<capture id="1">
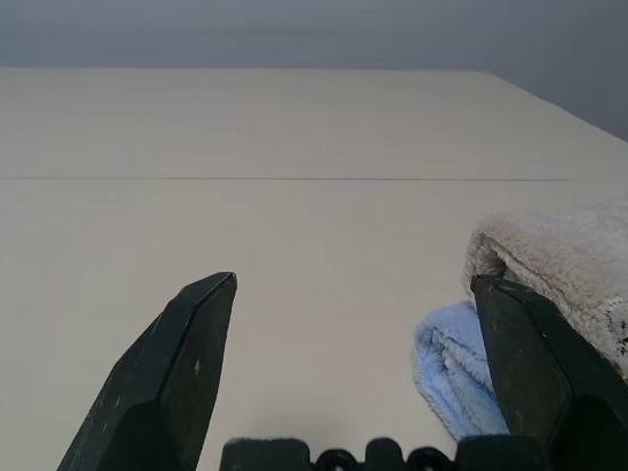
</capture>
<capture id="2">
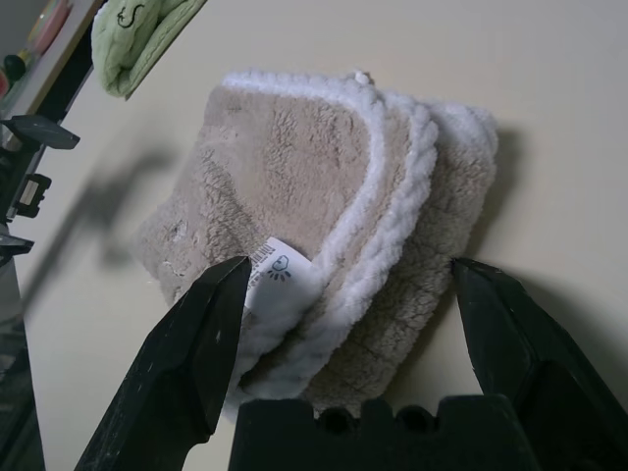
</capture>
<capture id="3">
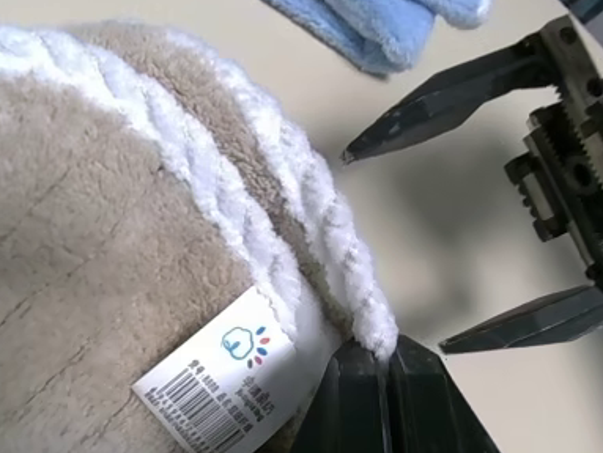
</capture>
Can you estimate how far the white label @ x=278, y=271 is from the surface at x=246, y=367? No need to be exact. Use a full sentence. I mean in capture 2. As the crow flies, the surface at x=246, y=367 to the white label @ x=278, y=271 is 3 cm.
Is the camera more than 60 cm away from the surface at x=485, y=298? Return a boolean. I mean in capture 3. False
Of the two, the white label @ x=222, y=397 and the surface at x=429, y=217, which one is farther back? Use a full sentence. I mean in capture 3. Seen from the camera, of the white label @ x=222, y=397 and the surface at x=429, y=217 the further one is the surface at x=429, y=217.
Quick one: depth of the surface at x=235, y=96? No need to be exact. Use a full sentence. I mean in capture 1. Measured from the camera, the surface at x=235, y=96 is 73 cm away.
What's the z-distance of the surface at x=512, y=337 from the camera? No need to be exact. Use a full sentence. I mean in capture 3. The z-distance from the camera to the surface at x=512, y=337 is 20 cm.
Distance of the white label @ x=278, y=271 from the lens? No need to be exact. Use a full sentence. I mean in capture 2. From the lens, the white label @ x=278, y=271 is about 13 cm away.
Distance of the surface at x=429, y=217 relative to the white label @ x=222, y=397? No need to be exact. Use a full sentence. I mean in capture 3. The surface at x=429, y=217 lies at a distance from the white label @ x=222, y=397 of about 21 cm.
